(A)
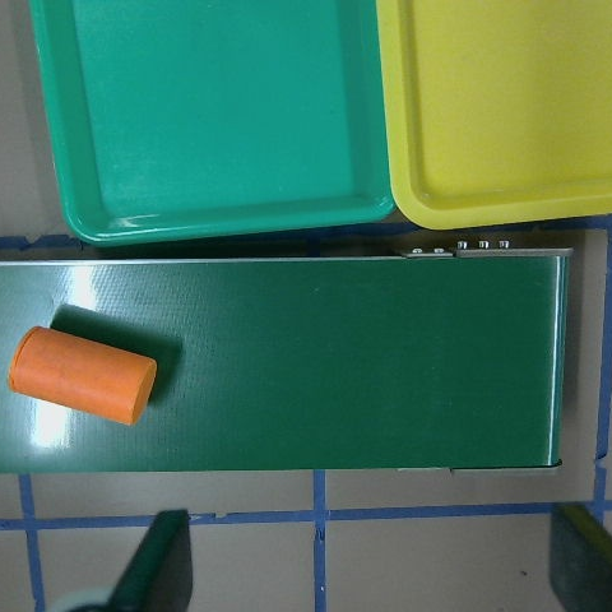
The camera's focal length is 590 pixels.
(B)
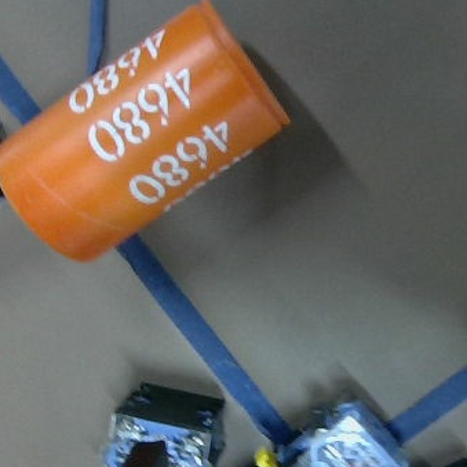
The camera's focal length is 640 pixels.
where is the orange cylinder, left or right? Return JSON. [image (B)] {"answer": "left"}
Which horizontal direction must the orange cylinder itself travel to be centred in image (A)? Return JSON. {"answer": "right"}
